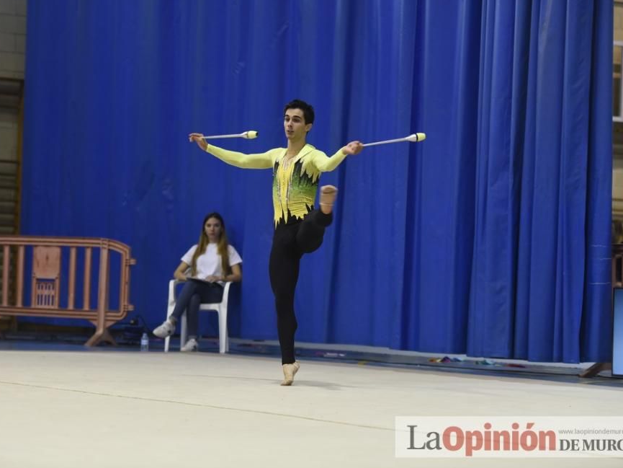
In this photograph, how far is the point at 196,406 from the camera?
8.12 m

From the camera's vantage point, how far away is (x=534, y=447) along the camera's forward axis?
6413 mm

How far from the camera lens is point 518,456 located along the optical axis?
19.8 ft

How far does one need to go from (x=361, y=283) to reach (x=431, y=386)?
12.0 ft

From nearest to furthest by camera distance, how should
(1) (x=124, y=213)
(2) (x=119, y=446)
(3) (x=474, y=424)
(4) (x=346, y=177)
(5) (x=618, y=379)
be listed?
(2) (x=119, y=446)
(3) (x=474, y=424)
(5) (x=618, y=379)
(4) (x=346, y=177)
(1) (x=124, y=213)

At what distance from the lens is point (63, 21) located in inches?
711

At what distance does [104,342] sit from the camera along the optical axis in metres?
16.2

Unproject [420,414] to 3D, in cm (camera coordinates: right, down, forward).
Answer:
(41, 68, 787)

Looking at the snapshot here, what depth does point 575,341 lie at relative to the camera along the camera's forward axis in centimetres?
1208

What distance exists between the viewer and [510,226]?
1263 cm

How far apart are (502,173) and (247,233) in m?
3.18

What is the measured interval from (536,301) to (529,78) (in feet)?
4.47

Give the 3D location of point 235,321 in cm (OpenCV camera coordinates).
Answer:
(-58, 66, 1579)

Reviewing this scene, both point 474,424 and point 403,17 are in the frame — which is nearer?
point 474,424

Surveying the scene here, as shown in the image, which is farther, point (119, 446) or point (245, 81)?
point (245, 81)

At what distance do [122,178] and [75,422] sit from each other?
33.8ft

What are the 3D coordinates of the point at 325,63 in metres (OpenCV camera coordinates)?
(0.10, -1.21, 14.77)

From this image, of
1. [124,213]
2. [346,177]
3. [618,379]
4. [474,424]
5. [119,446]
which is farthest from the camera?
[124,213]

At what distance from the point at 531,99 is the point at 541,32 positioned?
1.34ft

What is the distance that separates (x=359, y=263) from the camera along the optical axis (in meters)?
14.2

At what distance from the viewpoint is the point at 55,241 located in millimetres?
15938

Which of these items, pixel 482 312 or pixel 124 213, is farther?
pixel 124 213

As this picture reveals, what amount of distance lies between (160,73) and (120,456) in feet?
37.8
